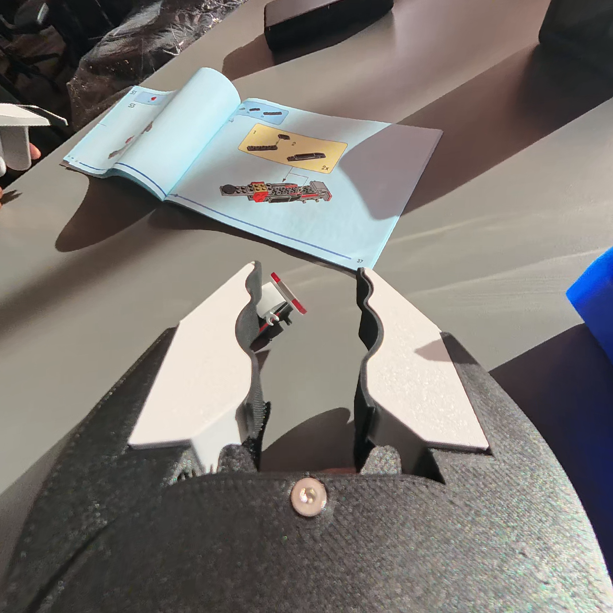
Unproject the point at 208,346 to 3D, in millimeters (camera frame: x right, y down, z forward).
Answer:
(-29, 11, 87)

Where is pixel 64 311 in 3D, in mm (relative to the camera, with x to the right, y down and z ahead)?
(-191, 3, 236)

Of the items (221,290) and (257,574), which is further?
(221,290)

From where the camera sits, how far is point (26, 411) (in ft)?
0.679

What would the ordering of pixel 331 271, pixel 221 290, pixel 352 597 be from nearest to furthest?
pixel 352 597 → pixel 221 290 → pixel 331 271

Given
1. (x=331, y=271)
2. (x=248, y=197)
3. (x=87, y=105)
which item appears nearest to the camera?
(x=331, y=271)

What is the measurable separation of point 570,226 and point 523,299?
0.169 feet

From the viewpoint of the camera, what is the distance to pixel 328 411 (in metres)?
0.155

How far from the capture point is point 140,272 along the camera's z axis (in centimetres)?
23.0

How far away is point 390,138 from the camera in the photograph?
214 mm

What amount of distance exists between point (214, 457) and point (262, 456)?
97mm

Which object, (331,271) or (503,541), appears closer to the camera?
(503,541)

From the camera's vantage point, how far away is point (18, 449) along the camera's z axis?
197 millimetres

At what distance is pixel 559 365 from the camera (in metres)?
0.135

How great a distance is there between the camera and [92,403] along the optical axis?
0.195 meters

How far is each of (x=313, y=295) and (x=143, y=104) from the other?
330mm

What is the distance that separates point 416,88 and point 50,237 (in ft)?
1.157

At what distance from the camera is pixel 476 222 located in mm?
172

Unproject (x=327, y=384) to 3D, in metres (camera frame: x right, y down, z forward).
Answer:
(0.012, 0.041, 0.160)

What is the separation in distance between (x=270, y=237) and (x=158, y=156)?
129mm

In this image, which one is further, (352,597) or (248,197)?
(248,197)

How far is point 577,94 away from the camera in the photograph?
18.7 cm
